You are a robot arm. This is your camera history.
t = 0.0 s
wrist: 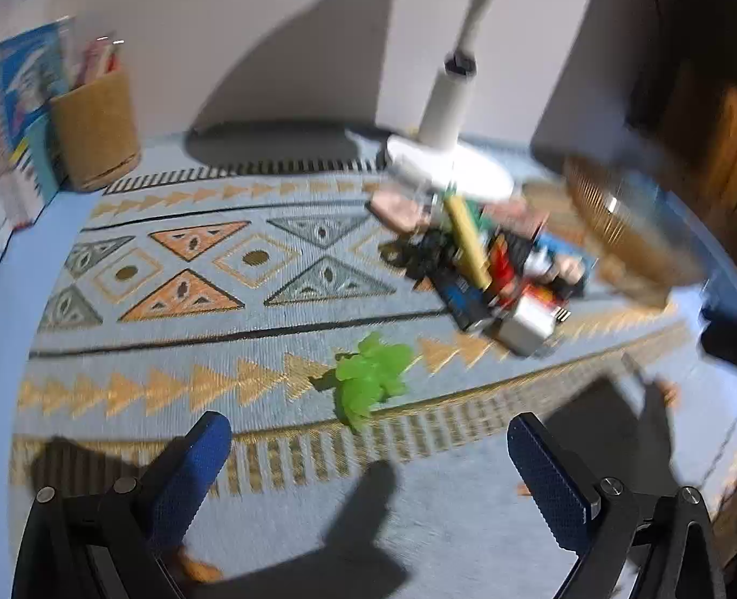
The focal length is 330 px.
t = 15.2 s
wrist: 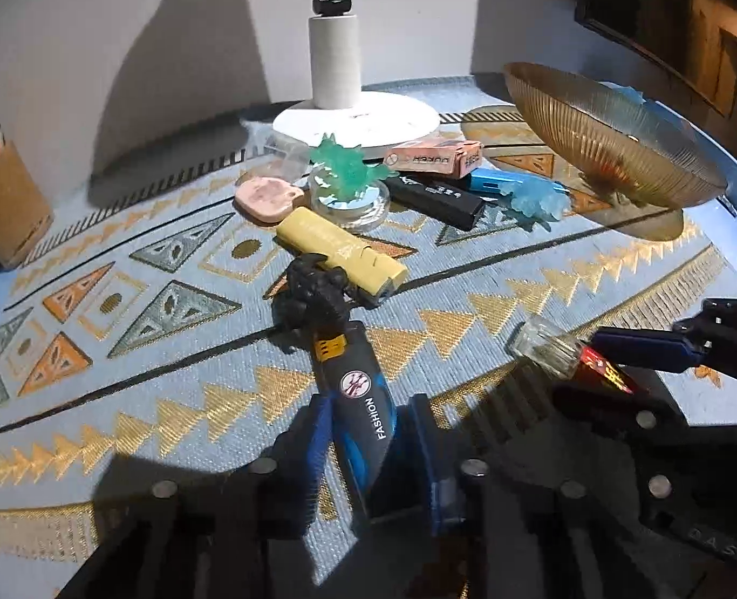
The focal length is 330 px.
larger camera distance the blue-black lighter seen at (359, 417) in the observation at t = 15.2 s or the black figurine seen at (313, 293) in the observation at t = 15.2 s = black figurine
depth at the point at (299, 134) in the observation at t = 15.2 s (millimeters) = 252
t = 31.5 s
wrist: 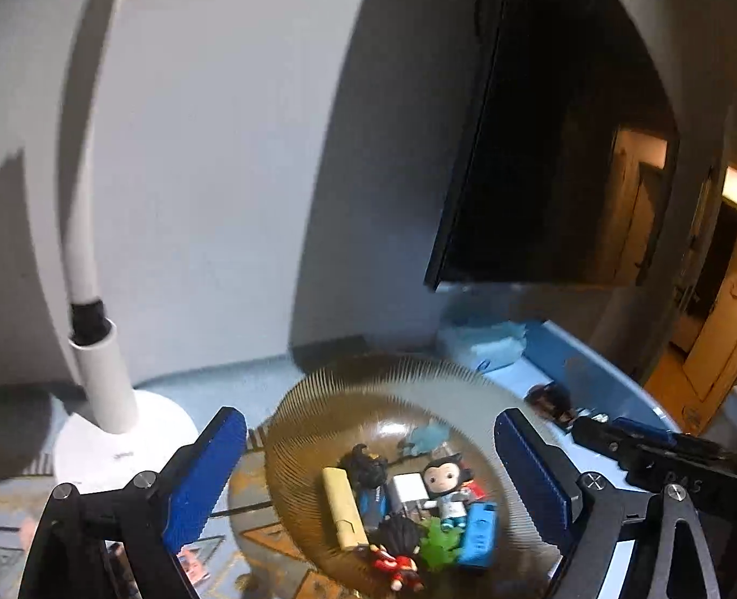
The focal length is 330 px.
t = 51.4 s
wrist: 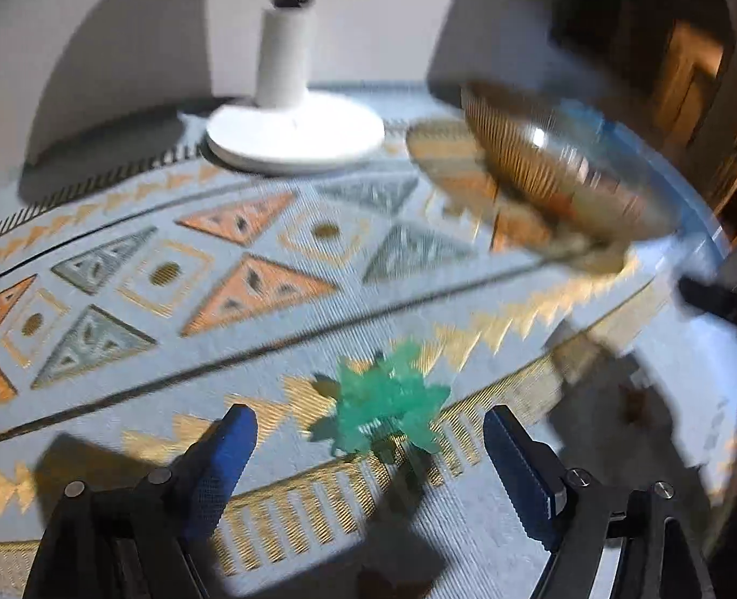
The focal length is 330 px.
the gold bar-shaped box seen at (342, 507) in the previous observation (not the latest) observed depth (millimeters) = 225
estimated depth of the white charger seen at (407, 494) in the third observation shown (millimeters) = 243
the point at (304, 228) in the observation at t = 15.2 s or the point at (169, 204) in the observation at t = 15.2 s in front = point at (304, 228) in the observation at t = 15.2 s
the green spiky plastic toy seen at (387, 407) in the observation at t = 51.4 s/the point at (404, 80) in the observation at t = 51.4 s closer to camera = green spiky plastic toy seen at (387, 407) in the observation at t = 51.4 s
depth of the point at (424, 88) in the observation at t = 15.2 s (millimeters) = 364
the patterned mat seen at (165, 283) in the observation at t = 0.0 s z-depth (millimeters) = 193
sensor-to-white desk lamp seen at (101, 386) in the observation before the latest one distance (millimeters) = 201
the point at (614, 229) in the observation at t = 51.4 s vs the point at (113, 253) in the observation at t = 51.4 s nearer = point at (113, 253) in the observation at t = 51.4 s
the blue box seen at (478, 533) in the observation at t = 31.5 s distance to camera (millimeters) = 217
